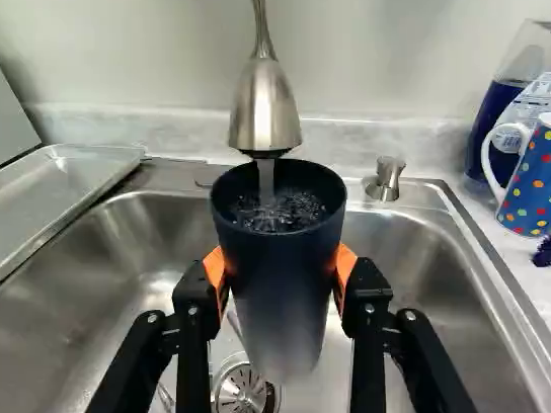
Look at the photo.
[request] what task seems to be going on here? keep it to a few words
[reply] filling a cup with water
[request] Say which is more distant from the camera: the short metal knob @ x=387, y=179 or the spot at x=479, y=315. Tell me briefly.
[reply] The short metal knob @ x=387, y=179, by depth.
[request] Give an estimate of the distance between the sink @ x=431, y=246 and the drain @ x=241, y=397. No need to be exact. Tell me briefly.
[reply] About 36 centimeters apart.
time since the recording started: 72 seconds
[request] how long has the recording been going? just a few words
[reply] 72 seconds
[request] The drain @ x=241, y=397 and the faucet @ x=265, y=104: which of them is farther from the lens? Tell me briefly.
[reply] It would be the drain.
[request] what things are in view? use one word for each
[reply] cup, faucet, sink, drain, knob, mug, pitcher, tray, gripper
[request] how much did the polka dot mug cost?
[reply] can't tell from the photo
